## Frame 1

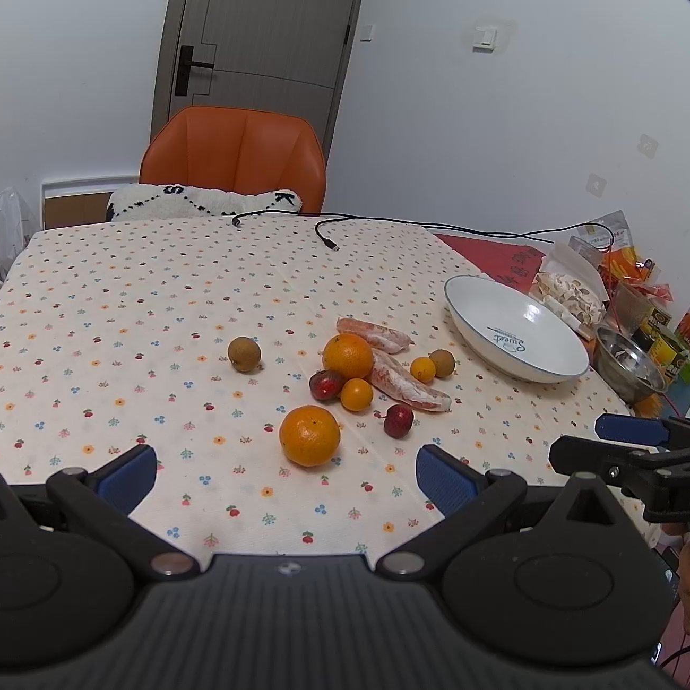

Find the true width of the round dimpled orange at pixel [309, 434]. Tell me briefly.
4.0 centimetres, roughly.
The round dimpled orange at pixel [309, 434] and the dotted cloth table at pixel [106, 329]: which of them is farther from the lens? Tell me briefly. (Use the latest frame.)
It would be the dotted cloth table.
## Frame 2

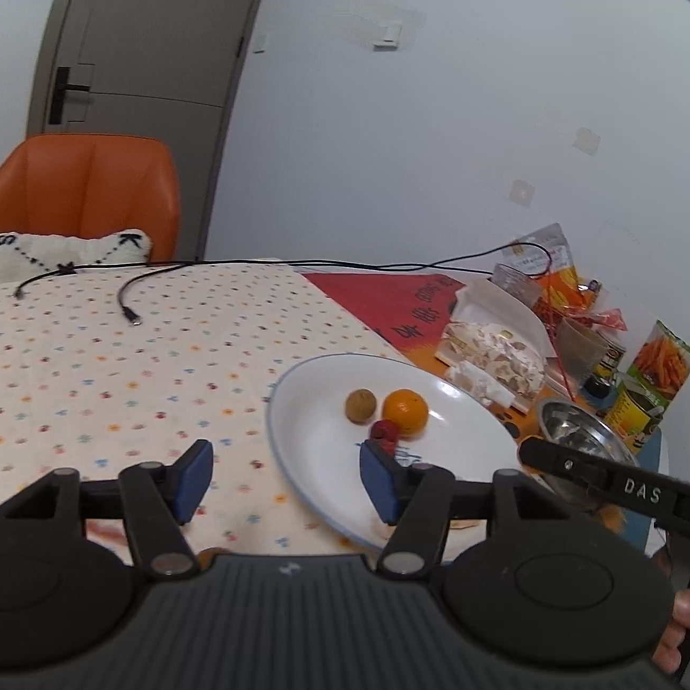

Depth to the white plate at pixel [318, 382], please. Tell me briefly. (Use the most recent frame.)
Approximately 31.3 centimetres.
